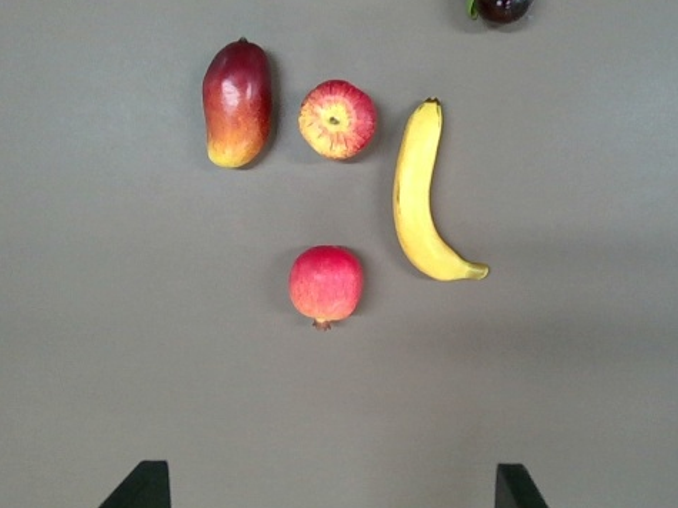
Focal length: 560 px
distance from camera to the apple at (336, 120)? In m, please. A rough figure will do. Tell me briefly.
Answer: Roughly 0.53 meters.
Which is nearer to us in this shot, the yellow banana at (417, 191) or point (244, 460)? Tell me briefly.
Answer: The yellow banana at (417, 191) is closer to the camera.
What's the distance from my viewpoint to point (19, 89)? In m, please. A rough figure will do. Tell me briefly.
Answer: About 0.61 meters.
Would you say point (90, 306) or point (324, 256) is farther from the camera? Tell me briefly.
Answer: Point (90, 306) sits farther back.
